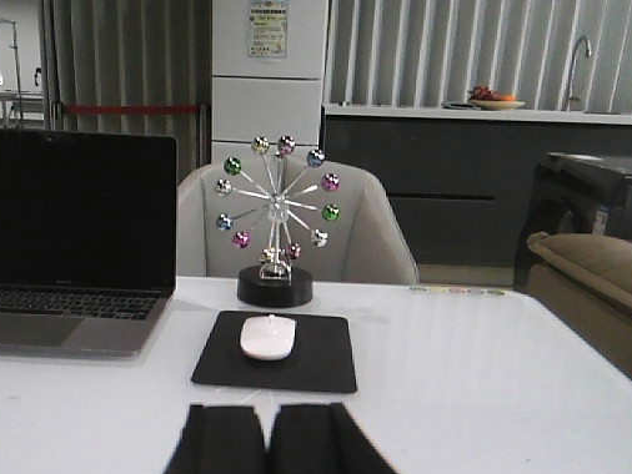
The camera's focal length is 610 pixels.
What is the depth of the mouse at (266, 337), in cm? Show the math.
Actual size ≈ 5.8 cm
Edges: (240, 337), (294, 337)
Size in the image = 294 − 240 = 54 px
Depth = focal length × actual size ÷ size in the image = 610 × 5.8 ÷ 54 = 65.5 cm
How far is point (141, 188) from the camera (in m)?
0.817
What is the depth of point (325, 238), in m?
0.825
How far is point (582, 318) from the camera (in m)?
1.384
